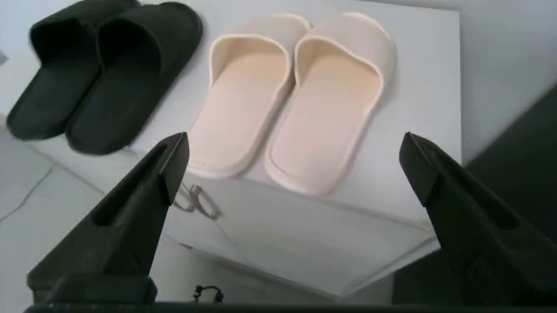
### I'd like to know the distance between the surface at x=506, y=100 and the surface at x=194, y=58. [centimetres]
about 55.6cm

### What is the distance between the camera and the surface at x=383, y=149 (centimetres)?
about 32.3cm

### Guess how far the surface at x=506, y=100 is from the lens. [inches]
about 20.5in

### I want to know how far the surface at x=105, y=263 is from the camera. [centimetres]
about 6.4cm

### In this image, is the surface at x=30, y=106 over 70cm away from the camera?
no

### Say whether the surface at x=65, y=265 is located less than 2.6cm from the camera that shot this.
no

